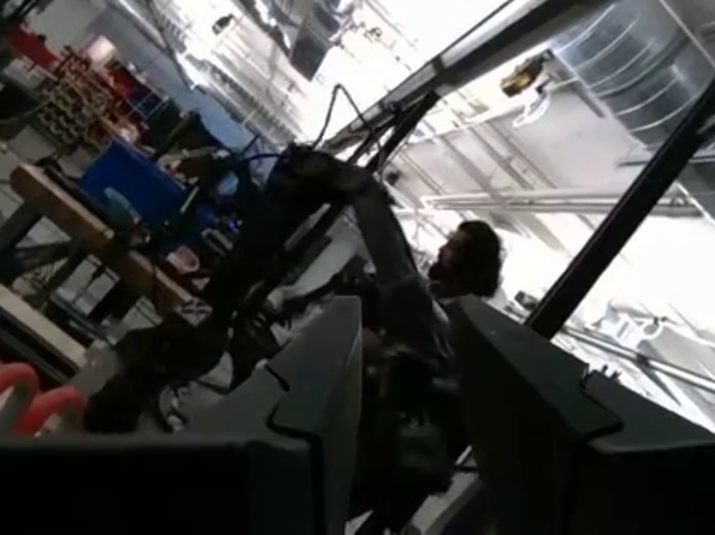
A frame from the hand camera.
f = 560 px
The scissors lies roughly 22.7 centimeters from the fingertips.
